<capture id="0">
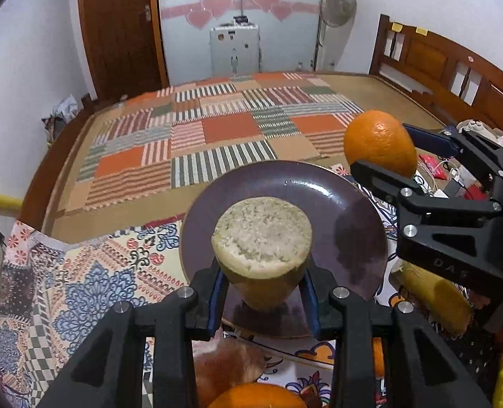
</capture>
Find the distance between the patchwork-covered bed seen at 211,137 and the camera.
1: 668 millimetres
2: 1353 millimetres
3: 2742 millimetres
1
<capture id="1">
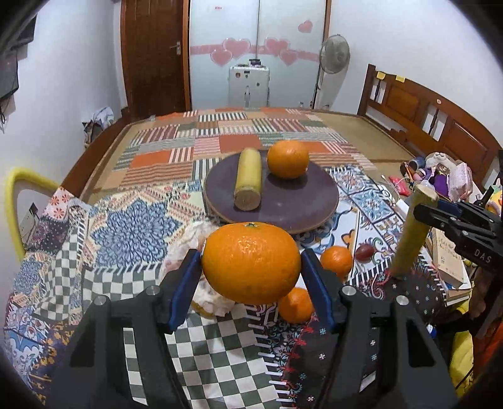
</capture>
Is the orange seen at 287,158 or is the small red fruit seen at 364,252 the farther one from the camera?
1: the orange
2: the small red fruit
1
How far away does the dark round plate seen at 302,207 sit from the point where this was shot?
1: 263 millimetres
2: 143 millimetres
1
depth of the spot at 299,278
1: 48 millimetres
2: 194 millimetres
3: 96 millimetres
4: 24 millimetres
2
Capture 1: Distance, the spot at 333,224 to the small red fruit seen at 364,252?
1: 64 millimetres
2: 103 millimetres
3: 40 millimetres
1
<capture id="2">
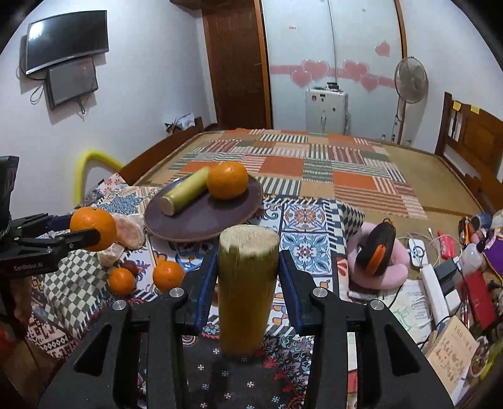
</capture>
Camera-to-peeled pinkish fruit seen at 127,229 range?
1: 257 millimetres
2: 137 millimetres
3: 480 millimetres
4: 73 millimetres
1
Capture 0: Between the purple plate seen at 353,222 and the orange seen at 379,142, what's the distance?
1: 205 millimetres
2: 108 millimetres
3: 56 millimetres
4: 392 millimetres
2
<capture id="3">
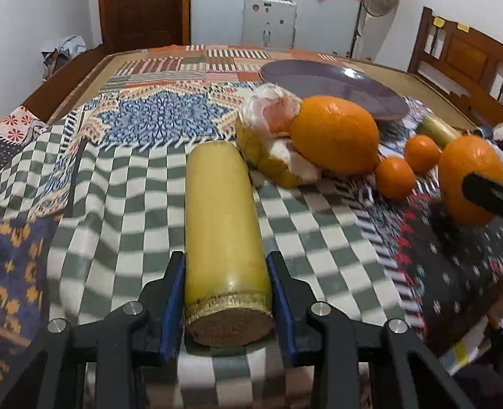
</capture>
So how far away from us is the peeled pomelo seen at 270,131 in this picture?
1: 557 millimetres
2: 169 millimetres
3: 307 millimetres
2
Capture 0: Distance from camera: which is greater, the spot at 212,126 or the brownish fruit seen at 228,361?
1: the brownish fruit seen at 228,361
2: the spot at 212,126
2
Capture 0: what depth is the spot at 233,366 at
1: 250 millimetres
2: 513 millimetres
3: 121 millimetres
3
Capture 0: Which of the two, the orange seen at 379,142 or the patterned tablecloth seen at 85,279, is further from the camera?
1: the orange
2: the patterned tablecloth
2
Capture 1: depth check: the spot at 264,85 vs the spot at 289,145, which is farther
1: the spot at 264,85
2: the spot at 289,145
1
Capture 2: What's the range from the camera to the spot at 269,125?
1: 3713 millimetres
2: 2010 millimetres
2
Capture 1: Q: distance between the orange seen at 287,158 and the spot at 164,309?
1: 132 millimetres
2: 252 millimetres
2
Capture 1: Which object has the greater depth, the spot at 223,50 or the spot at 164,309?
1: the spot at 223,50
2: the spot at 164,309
1
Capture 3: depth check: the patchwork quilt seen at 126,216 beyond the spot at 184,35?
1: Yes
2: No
2
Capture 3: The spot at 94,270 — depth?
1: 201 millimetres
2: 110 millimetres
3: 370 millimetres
2
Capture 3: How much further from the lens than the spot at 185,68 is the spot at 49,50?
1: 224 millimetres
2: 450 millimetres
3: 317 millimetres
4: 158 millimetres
3
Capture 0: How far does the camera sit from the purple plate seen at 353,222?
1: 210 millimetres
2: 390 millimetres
1
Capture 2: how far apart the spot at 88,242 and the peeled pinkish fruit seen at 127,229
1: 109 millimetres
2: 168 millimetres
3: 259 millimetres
1
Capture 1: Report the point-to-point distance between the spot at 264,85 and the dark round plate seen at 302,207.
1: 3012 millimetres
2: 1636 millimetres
2
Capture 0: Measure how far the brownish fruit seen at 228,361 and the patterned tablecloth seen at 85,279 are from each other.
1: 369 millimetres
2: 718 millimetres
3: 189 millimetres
3
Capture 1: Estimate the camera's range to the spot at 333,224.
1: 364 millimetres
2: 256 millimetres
2
